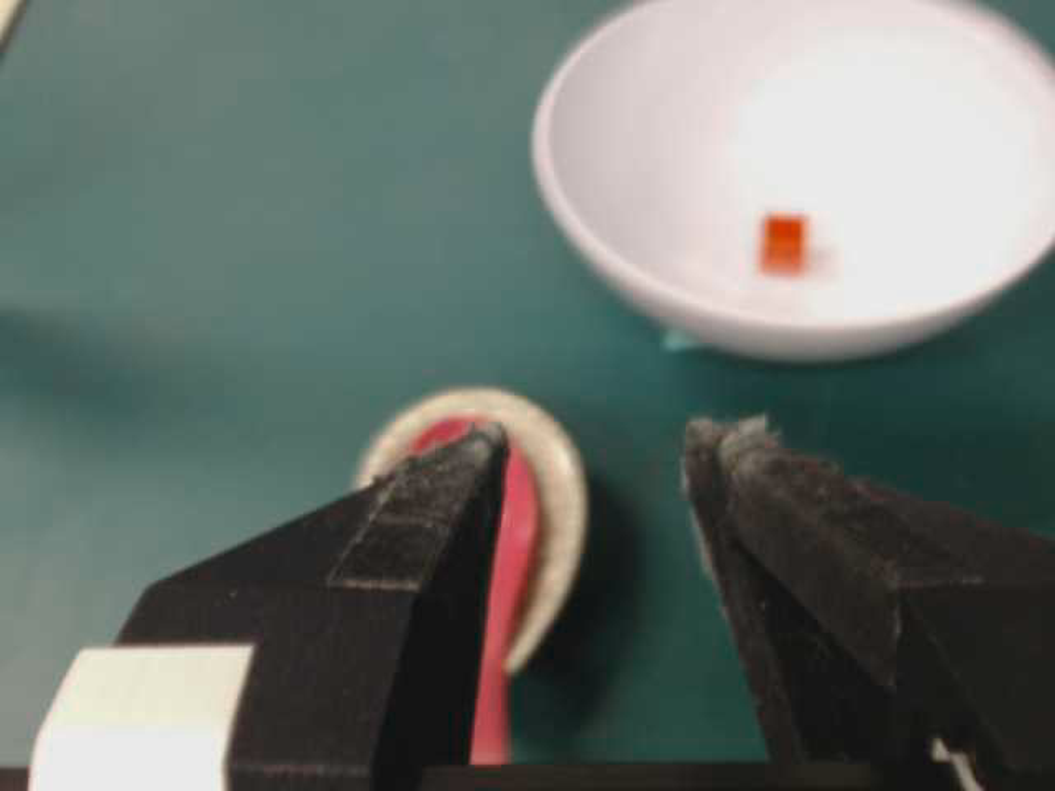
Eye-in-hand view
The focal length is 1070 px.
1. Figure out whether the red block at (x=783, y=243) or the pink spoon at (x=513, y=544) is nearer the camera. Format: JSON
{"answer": "pink spoon"}
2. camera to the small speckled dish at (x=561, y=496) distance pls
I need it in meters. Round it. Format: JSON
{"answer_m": 0.29}
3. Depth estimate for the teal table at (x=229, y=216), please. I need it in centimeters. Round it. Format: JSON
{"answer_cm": 40}
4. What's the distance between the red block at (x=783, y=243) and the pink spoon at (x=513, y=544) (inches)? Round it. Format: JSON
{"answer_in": 5}
